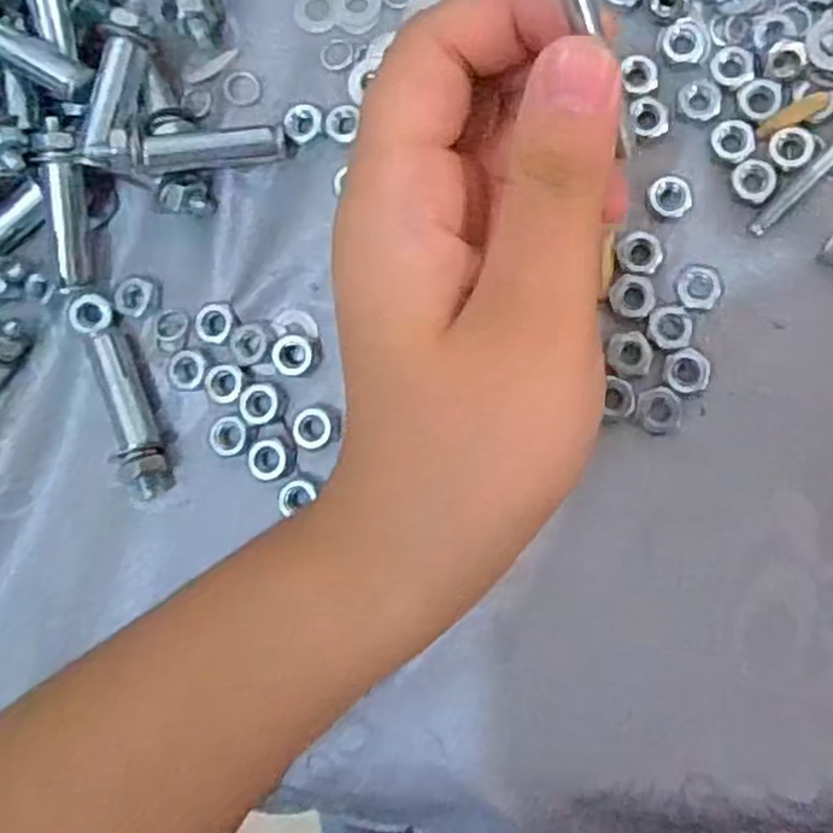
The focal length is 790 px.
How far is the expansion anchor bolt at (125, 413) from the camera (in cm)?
25.1
